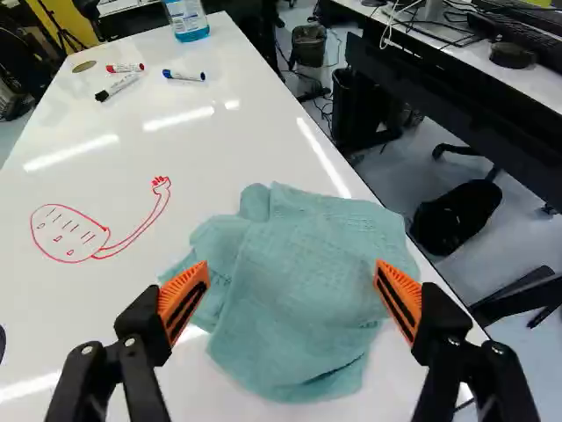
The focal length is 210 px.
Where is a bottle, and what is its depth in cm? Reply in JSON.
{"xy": [186, 19], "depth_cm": 59.8}
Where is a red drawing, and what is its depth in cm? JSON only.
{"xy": [71, 230], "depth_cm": 27.8}
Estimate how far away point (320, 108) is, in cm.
177.7
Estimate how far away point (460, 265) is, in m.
0.978
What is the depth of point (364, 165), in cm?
137.6
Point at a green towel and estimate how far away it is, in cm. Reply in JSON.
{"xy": [299, 291], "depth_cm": 16.3}
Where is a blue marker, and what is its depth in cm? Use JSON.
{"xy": [185, 76], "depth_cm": 49.2}
